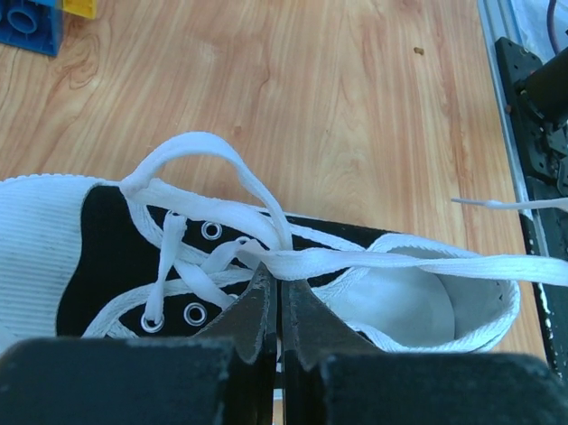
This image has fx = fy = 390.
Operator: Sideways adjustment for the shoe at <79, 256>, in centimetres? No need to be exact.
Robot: 8 cm to the left.
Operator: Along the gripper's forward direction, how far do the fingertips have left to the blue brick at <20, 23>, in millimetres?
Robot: Approximately 131 mm.
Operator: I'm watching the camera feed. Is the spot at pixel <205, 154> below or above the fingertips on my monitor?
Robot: Above.
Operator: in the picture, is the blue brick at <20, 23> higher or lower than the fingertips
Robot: Higher.
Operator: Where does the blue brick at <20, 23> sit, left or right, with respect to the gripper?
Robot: Left.
